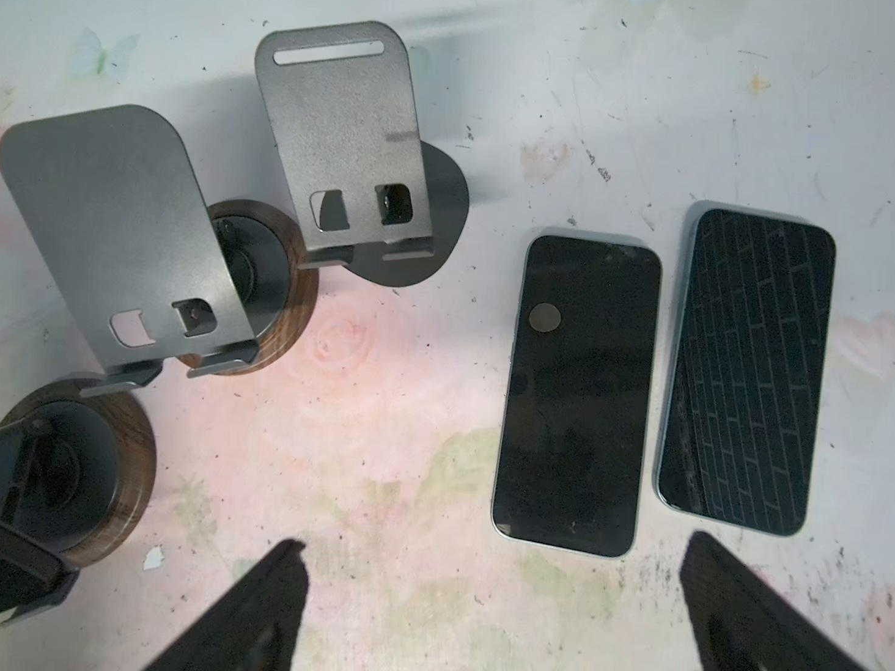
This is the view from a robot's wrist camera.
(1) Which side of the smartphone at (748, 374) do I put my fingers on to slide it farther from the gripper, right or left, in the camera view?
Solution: Left.
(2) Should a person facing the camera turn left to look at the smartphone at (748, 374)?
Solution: Yes.
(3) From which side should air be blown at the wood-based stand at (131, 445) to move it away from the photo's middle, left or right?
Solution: Right.
